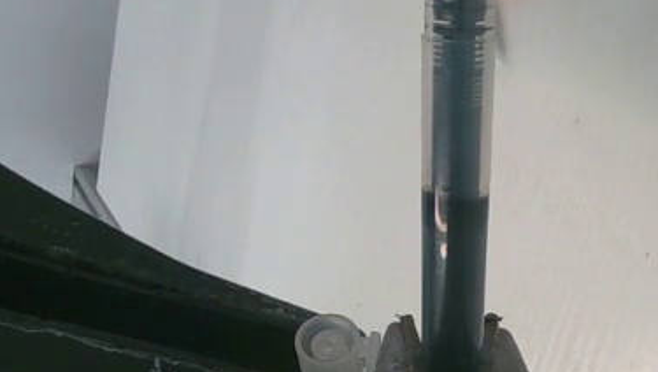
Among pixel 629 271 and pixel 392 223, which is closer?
pixel 629 271

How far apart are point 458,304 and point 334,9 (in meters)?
0.274

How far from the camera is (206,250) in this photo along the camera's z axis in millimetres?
489

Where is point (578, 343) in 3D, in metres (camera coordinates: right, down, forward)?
(0.078, 0.049, 0.225)

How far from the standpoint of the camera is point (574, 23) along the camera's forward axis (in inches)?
9.21

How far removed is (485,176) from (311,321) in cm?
4.9

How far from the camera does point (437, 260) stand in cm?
10.8

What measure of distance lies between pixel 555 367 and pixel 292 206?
7.46 inches

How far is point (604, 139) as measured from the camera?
0.724 ft

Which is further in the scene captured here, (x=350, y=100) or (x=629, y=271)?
(x=350, y=100)

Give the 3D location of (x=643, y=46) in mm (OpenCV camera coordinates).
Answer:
(91, -41, 211)

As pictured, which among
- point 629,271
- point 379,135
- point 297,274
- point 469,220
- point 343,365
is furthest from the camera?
point 297,274

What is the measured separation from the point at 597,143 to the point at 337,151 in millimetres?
154

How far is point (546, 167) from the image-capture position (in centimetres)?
24.2

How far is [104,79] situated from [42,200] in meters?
0.637

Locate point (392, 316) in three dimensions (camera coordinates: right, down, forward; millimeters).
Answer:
(27, 54, 313)

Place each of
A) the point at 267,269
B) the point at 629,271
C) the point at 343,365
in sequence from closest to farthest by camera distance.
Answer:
the point at 343,365 → the point at 629,271 → the point at 267,269

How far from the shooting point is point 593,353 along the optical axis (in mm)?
219

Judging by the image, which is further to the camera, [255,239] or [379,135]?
[255,239]

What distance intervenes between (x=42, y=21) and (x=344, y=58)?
0.428 metres

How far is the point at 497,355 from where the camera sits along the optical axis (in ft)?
0.384

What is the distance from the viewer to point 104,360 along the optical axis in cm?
11.5

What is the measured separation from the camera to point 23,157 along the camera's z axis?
73.6 cm
